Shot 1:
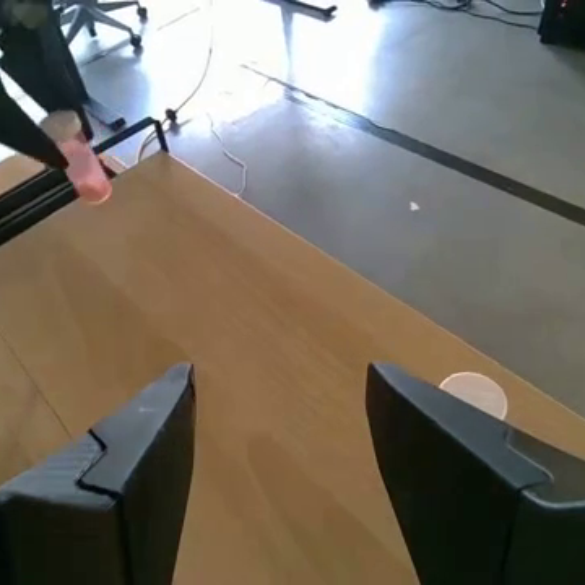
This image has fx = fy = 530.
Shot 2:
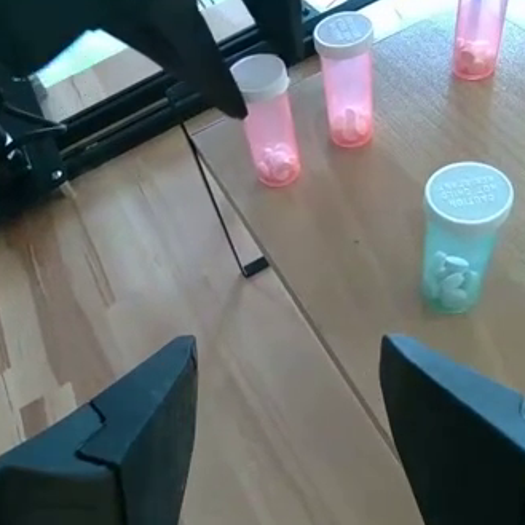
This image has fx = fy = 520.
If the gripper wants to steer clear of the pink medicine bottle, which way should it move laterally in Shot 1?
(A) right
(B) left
A
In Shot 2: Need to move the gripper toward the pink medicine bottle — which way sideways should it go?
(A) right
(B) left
A
